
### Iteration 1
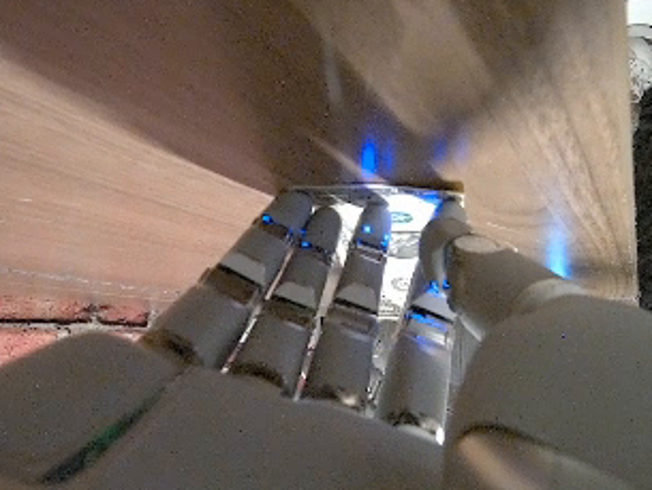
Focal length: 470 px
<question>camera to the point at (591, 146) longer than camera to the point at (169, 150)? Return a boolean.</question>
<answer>False</answer>
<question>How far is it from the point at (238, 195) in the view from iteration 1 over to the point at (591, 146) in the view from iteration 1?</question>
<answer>Just about 12.6 centimetres.</answer>

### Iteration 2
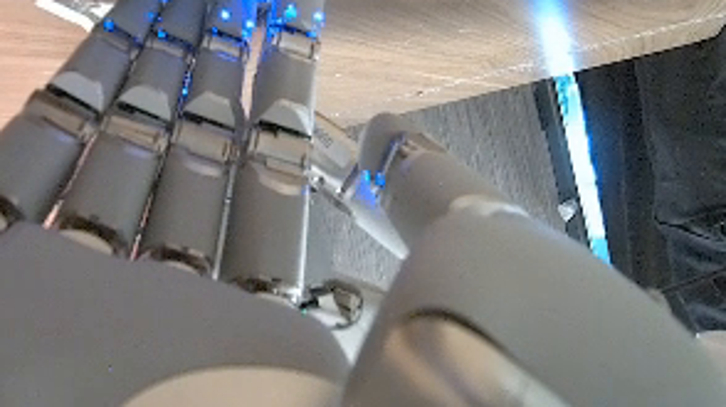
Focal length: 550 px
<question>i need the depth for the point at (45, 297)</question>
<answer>About 5.9 centimetres.</answer>
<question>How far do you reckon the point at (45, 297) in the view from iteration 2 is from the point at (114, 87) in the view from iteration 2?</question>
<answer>I get 5.8 centimetres.</answer>
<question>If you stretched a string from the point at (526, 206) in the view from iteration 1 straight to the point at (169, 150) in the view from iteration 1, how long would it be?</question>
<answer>About 13.1 centimetres.</answer>
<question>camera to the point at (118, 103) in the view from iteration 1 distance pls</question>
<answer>Around 12.8 centimetres.</answer>
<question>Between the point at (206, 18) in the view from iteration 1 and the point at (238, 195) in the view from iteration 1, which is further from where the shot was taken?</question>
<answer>the point at (238, 195) in the view from iteration 1</answer>
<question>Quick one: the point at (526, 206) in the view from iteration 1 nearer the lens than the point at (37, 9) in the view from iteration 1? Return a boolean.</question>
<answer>False</answer>
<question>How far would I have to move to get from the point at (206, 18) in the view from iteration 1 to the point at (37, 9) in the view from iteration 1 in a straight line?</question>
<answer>Roughly 3.0 centimetres in a straight line.</answer>
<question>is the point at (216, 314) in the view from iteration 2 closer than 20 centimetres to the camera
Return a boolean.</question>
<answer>True</answer>
